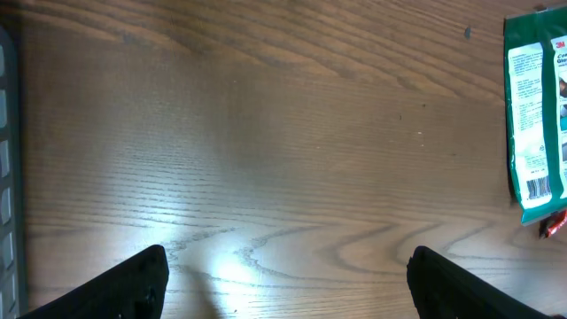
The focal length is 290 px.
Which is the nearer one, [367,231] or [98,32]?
[98,32]

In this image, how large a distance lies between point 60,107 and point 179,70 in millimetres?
109

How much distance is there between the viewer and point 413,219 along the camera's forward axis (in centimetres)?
40.4

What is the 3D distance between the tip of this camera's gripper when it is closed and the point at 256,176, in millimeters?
231

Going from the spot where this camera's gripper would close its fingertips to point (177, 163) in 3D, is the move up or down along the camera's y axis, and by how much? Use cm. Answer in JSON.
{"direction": "up", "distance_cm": 3.0}

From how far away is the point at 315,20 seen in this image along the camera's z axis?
0.31 metres

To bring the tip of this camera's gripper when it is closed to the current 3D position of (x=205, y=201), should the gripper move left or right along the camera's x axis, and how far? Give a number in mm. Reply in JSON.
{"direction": "left", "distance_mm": 87}

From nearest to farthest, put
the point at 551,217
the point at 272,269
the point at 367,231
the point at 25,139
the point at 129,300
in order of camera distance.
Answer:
the point at 129,300 < the point at 25,139 < the point at 272,269 < the point at 367,231 < the point at 551,217

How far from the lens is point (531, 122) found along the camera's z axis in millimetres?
414

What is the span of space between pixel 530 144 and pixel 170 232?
0.51 m

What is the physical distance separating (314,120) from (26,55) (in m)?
0.27

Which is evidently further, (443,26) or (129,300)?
(443,26)

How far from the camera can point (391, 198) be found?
384mm

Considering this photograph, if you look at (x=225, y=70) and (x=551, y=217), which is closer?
(x=225, y=70)

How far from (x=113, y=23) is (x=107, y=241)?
0.21 m

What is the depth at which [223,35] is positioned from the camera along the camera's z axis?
285mm

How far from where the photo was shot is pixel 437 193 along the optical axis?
1.335ft

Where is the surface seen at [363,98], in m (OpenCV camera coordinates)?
(0.093, -0.073, 0.343)

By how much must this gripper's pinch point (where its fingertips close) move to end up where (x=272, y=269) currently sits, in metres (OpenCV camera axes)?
(-0.016, 0.101, 0.258)

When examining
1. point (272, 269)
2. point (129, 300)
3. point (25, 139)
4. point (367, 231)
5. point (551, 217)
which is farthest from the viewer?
point (551, 217)

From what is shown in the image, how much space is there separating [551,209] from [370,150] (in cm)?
32.9

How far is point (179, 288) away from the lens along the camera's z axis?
1.058ft

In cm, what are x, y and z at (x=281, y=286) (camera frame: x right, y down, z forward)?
(-0.6, 15.9, 36.2)

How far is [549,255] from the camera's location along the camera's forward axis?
20.34 inches

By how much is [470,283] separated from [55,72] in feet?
1.06

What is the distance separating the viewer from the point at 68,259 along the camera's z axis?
0.28 m

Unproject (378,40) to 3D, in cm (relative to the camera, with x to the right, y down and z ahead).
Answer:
(10.8, -14.0, 33.4)
